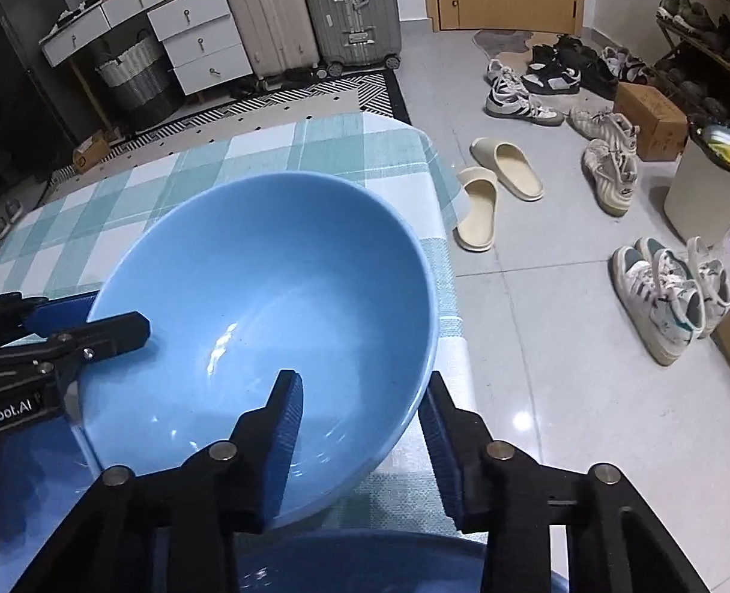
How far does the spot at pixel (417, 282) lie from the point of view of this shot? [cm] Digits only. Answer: 15.0
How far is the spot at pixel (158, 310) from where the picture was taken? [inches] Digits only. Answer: 7.5
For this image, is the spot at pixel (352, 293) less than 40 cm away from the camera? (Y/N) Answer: Y
